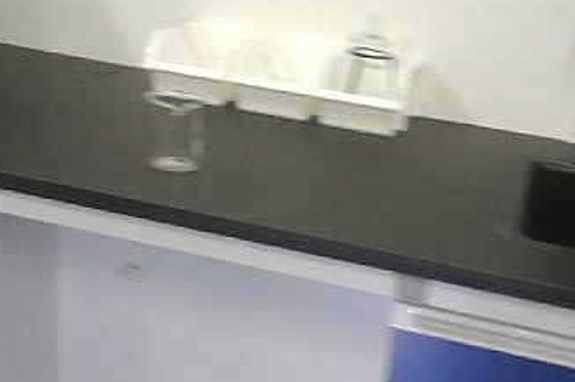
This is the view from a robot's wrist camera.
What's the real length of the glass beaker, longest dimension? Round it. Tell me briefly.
4 inches or so.
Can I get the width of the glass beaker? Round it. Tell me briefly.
Looks like 3 inches.
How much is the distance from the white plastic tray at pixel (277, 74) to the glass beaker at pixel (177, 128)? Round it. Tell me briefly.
I get 22 inches.
